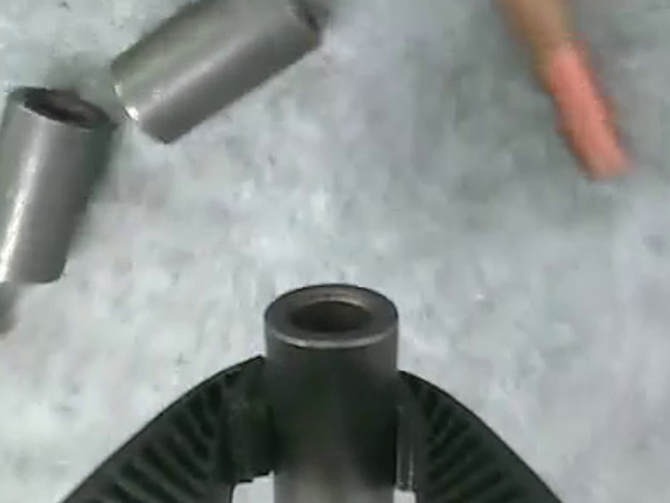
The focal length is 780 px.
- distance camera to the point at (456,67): 14.8 cm.
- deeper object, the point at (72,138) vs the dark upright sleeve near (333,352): The point at (72,138).
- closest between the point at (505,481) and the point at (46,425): The point at (505,481).
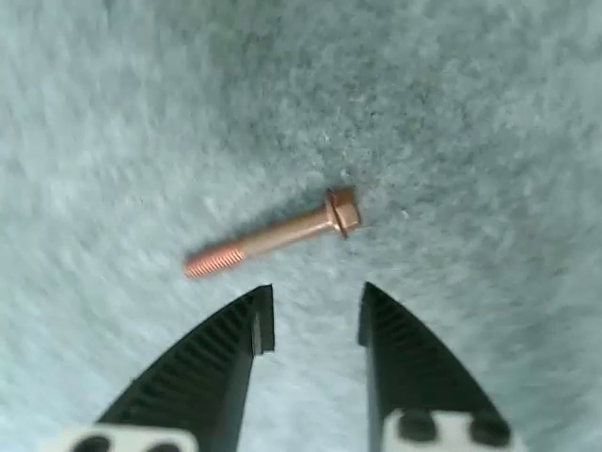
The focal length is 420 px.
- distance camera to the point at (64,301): 18.8 cm.
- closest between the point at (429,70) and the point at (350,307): The point at (429,70).
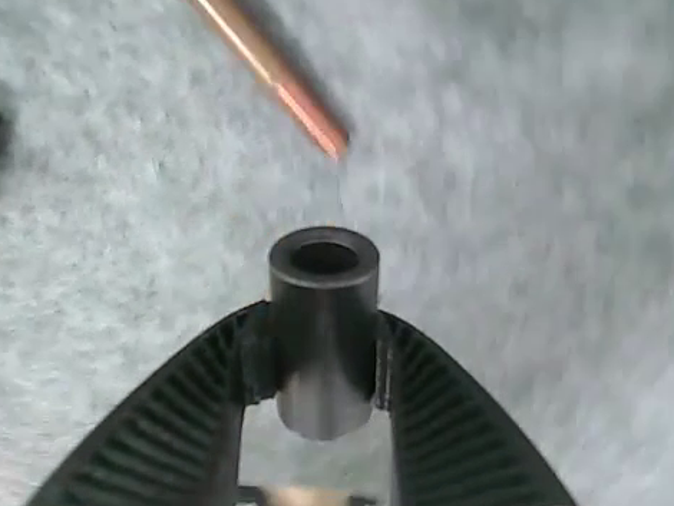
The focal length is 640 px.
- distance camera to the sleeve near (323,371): 11.9 cm.
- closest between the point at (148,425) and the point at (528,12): The point at (148,425).
